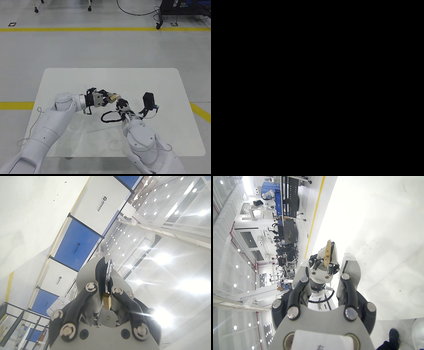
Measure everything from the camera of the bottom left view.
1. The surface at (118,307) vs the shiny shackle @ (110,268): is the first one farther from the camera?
No.
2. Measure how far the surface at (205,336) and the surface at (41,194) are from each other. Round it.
Around 5.7m.
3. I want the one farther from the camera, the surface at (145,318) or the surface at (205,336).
The surface at (205,336).
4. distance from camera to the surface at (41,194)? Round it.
Around 0.2m.
